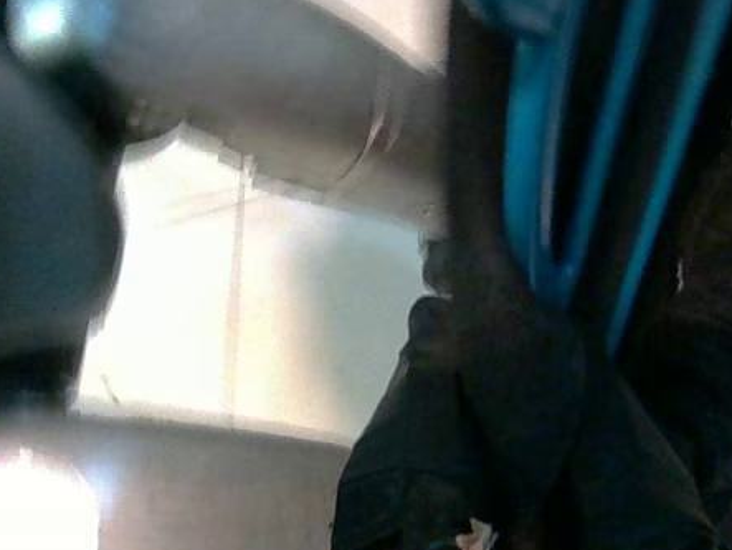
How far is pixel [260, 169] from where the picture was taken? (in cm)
It's about 34.2 cm away.

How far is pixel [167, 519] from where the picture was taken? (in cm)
It's about 20.0 cm away.

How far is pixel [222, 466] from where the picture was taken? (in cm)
It's about 21.0 cm away.

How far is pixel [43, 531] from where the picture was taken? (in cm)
It's about 19.4 cm away.

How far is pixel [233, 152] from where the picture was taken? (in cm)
It's about 32.8 cm away.

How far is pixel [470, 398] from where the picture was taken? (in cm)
It's about 7.0 cm away.

